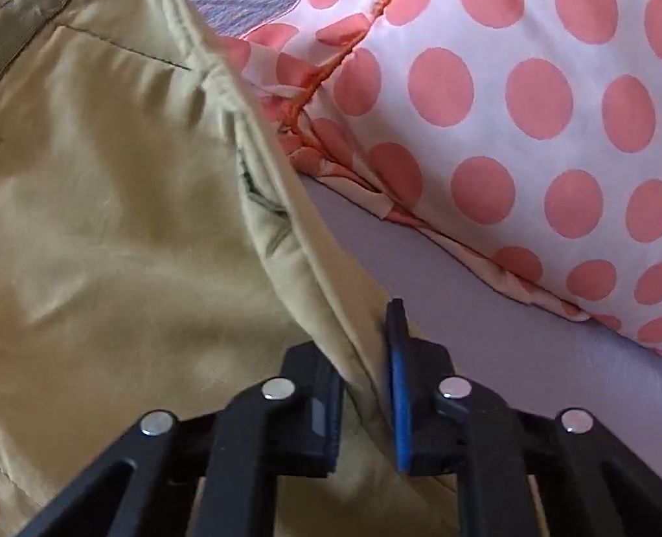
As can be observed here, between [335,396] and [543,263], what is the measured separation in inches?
4.80

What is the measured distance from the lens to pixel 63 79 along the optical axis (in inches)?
5.06

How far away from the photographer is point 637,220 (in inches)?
5.19

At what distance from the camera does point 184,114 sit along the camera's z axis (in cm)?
13.8

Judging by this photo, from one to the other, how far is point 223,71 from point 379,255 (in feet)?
0.313

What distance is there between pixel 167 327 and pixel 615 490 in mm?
124

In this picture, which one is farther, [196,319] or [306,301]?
[196,319]

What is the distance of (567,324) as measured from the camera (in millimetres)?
183

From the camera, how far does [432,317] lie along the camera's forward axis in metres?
0.160

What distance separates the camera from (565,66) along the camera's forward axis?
4.44 inches

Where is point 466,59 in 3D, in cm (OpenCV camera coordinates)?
(4.9, -7.6, 12.6)

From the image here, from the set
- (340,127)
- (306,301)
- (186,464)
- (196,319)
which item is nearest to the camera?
(186,464)

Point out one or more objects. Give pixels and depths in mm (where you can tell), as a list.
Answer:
- lavender bed sheet [499,311]: 172 mm
- waistband [13,13]

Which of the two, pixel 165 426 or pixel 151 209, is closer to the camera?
pixel 165 426

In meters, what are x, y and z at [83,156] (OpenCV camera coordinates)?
(-0.094, -0.038, 0.124)

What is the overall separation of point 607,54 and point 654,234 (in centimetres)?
8.3

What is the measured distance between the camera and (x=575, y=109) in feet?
0.388

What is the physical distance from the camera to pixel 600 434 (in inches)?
2.40
